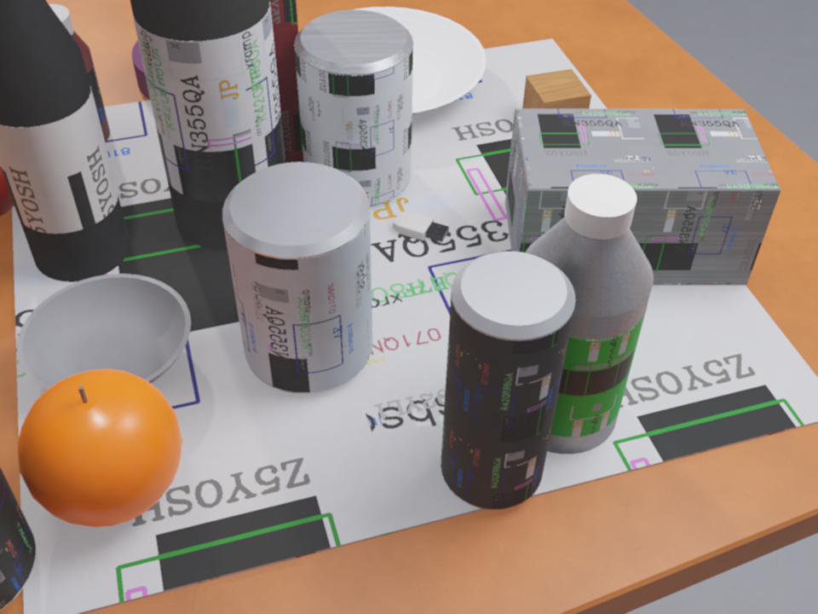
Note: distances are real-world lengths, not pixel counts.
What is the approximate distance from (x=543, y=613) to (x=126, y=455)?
20.6 centimetres

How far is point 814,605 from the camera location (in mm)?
1369

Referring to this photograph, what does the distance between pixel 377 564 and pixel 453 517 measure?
0.152 feet

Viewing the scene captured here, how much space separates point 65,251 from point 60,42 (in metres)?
0.13

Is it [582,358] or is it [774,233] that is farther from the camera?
[774,233]

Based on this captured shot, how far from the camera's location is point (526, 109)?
0.61m

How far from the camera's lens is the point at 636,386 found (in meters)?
0.55

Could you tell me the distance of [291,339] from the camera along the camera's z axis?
1.660 ft

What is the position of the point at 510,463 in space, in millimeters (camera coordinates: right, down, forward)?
(48, 74, 458)

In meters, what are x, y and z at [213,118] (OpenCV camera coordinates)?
(-0.112, -0.107, 0.554)

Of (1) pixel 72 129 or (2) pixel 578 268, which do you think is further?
(1) pixel 72 129

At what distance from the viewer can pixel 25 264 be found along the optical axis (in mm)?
614

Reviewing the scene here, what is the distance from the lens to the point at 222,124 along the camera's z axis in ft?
1.83

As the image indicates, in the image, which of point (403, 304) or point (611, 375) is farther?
point (403, 304)

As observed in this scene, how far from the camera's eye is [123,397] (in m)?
0.45

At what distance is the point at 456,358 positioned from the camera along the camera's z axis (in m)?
0.43

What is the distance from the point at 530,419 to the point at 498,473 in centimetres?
4.1
